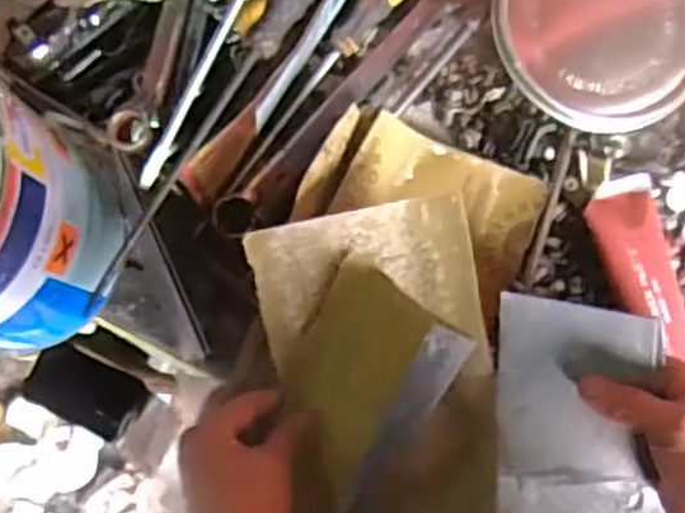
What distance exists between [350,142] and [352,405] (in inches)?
7.05

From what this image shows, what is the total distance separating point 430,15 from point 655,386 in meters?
0.310

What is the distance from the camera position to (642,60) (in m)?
0.614

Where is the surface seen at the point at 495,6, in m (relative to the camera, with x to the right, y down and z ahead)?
(0.103, -0.170, 0.592)

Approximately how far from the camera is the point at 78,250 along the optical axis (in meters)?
0.510

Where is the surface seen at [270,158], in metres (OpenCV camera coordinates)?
(-0.054, -0.072, 0.609)

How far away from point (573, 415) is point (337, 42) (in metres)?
0.307

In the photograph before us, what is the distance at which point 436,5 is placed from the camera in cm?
63.0

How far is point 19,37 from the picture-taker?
556 millimetres

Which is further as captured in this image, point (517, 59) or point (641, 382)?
point (517, 59)

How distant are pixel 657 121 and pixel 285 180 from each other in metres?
0.261

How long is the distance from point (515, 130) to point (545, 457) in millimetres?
231

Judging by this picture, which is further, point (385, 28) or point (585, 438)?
point (385, 28)

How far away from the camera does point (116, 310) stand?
588mm

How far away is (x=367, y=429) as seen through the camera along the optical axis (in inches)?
20.77

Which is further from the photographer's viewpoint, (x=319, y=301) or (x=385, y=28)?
(x=385, y=28)

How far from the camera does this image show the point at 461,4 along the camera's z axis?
63.0 centimetres

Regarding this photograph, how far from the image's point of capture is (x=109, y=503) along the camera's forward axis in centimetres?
129.6

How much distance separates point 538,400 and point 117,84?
1.167 feet

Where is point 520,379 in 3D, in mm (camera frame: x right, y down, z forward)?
(111, 78, 525)

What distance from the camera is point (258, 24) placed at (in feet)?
1.686
